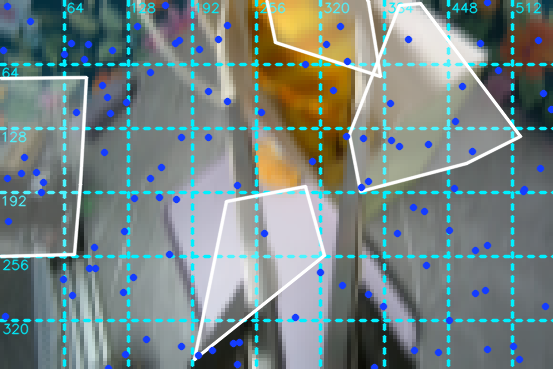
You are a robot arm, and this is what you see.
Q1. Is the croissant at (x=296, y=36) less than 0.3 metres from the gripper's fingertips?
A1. yes

